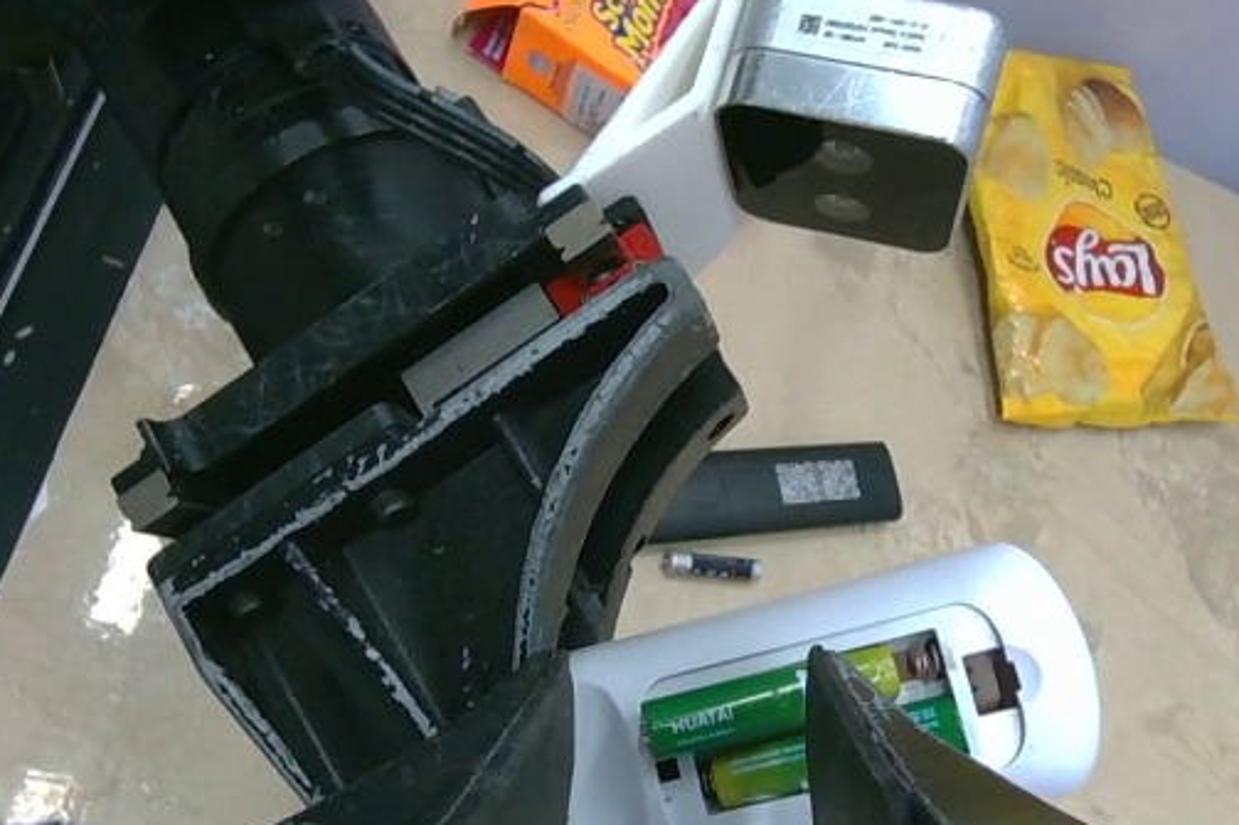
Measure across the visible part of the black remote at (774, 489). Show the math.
Actual size ≈ 3.7 cm
Edges: (770, 449), (778, 530)
Size in the image = √((778 - 770)² + (530 - 449)²) = 81 px
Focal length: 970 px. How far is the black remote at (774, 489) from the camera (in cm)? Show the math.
Depth = focal length · actual size / size in the image = 970 · 3.7 / 81 = 44.3 cm
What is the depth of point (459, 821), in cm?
8.2
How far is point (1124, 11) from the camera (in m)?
0.582
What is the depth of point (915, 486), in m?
0.479
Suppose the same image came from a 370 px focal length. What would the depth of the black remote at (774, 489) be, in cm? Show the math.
Depth = focal length · actual size / size in the image = 370 · 3.7 / 81 = 16.9 cm
